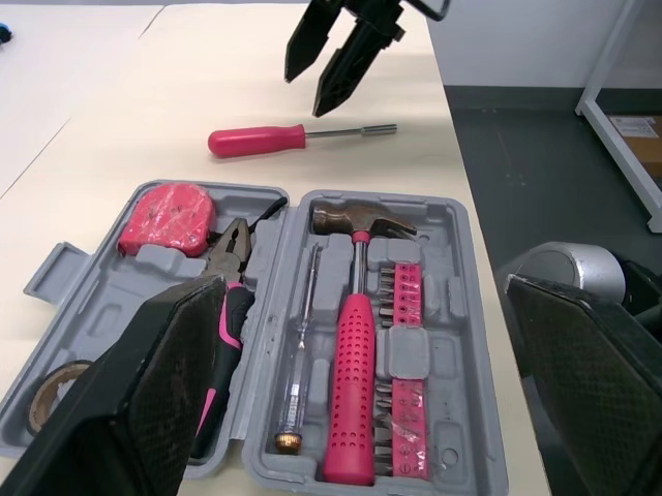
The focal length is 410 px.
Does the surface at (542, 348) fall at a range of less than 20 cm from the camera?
Yep
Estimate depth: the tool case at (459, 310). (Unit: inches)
It's roughly 9.3 in from the lens.
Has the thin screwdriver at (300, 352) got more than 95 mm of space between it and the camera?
Yep
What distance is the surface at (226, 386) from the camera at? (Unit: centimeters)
I'd estimate 20.7 cm.
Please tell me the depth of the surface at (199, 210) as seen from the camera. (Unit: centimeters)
Its depth is about 28.4 cm.
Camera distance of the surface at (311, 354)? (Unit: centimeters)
Its depth is about 22.6 cm.
